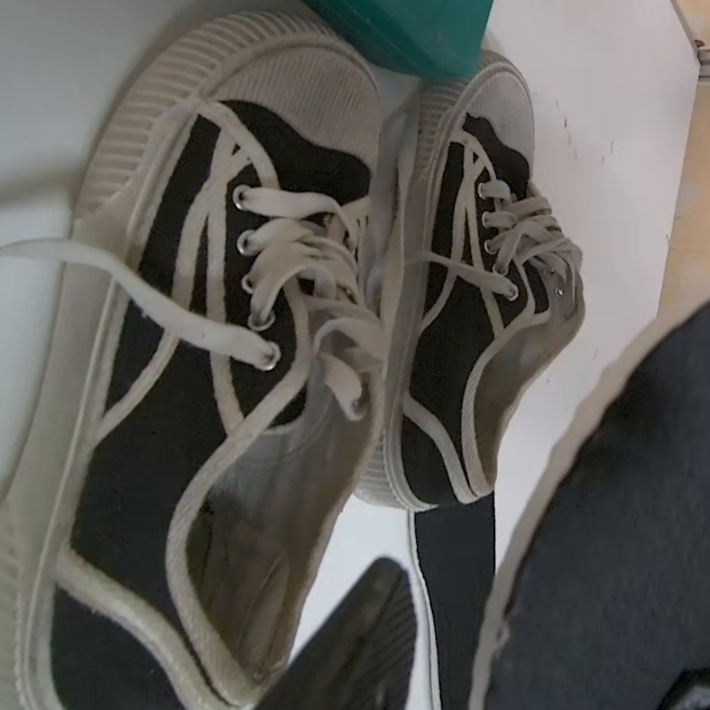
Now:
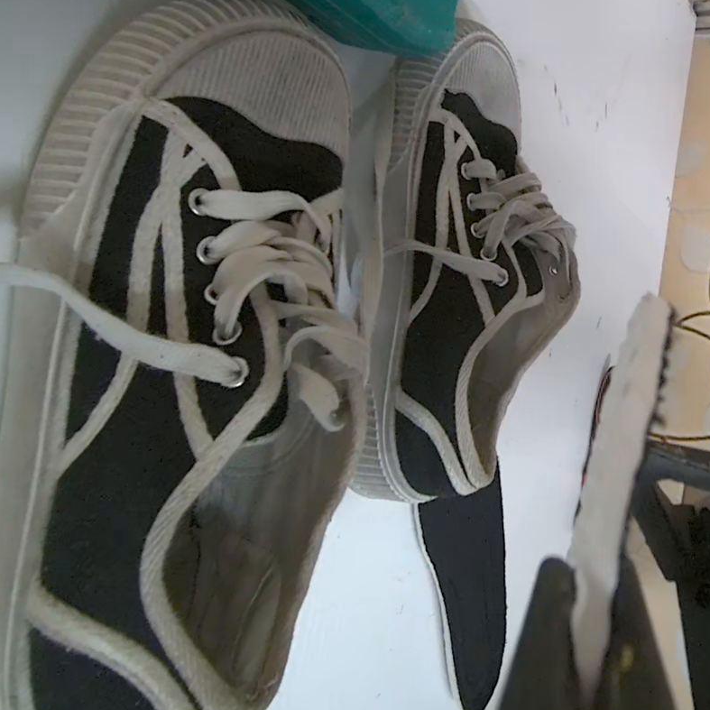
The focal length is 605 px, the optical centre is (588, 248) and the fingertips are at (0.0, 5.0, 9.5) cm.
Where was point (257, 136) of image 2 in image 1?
[297, 142]
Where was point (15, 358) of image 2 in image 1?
[60, 333]
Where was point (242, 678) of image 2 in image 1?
[249, 659]
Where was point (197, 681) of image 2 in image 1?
[209, 655]
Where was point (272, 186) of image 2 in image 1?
[308, 188]
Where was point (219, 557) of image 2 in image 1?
[229, 545]
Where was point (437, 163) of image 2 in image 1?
[456, 181]
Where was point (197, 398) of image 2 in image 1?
[231, 378]
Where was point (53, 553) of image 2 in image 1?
[85, 517]
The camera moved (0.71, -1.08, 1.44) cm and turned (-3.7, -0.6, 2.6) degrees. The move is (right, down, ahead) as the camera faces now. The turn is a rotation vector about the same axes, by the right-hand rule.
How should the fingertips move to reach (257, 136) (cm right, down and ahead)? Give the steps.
In image 1: (297, 142)
Lens distortion: small
With the camera's turn undone = (297, 142) rotated by (3.7, 0.6, -2.6) degrees = (296, 115)
Parallax in x = 296 − 257 = 39 px
Pixels from centre = 296 − 588 = -292 px
Depth = (focal length × move right − pixels from centre × move ahead) / parallax = (605 × 0.71 − (-292) × 1.44) / 39 = (429.55 − (-420.48)) / 39 = 850.03 / 39 = 21.8 cm
Right of the camera ≈ -11.9 cm
Down from the camera ≈ -3.8 cm
From the fingertips = (right, down, depth) − fingertips = (-11.9, -3.8, 21.8) − (0.0, 5.0, 9.5) = (-11.9, -8.8, 12.3) cm
Between the fingers? no
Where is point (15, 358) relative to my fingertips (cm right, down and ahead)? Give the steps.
In image 1: (60, 333)
Lens distortion: small
With the camera's turn undone = (60, 333) rotated by (3.7, 0.6, -2.6) degrees = (79, 316)
Parallax in x = 79 − 15 = 64 px
Pixels from centre = 79 − 588 = -509 px
Depth = (focal length × move right − pixels from centre × move ahead) / parallax = (605 × 0.71 − (-509) × 1.44) / 64 = (429.55 − (-732.96)) / 64 = 1162.51 / 64 = 18.2 cm
Right of the camera ≈ -17.3 cm
Down from the camera ≈ 3.1 cm
From the fingertips = (right, down, depth) − fingertips = (-17.3, 3.1, 18.2) − (0.0, 5.0, 9.5) = (-17.3, -1.9, 8.7) cm
Between the fingers? no
